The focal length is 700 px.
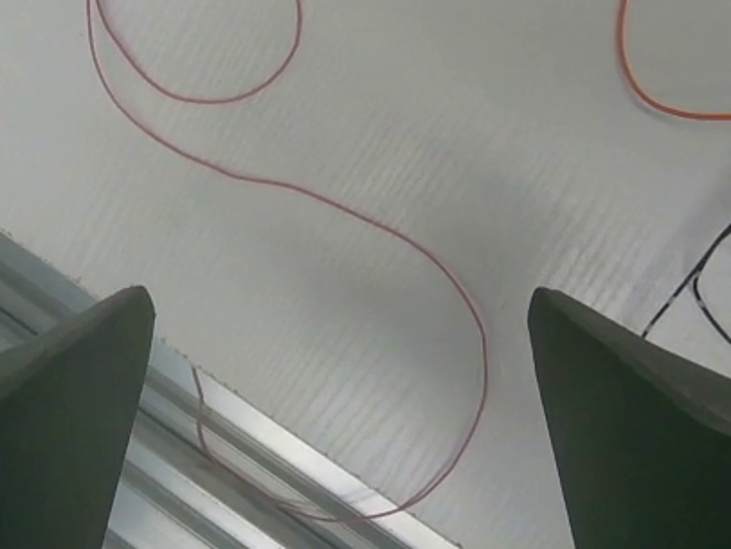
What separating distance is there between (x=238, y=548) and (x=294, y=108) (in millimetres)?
183

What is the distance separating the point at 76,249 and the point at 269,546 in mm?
149

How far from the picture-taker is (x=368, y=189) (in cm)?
27.8

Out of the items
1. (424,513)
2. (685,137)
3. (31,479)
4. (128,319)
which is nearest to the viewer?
(31,479)

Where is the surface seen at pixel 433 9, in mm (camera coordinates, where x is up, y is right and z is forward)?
(106, 27, 271)

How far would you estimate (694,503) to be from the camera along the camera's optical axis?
8.4 cm

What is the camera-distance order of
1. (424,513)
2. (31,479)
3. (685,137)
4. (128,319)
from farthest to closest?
(424,513), (685,137), (128,319), (31,479)

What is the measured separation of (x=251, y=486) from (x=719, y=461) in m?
0.242

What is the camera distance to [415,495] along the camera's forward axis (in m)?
0.285

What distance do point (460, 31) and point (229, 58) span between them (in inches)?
3.72

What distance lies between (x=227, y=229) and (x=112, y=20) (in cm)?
10.3

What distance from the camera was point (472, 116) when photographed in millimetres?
272

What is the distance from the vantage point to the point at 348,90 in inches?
10.87

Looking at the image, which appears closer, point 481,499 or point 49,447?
point 49,447

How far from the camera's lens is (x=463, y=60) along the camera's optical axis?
27.1 centimetres

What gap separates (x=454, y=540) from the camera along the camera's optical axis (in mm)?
284

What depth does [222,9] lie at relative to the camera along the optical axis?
28.0 cm

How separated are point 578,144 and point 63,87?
0.215 meters

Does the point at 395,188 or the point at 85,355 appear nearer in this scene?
the point at 85,355

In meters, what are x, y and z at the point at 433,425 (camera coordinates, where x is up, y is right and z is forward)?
(-0.059, 0.027, 0.282)

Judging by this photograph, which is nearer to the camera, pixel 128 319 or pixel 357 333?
pixel 128 319

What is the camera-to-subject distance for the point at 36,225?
296 millimetres

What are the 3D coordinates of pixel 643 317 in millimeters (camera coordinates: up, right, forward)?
(-16, 106, 271)
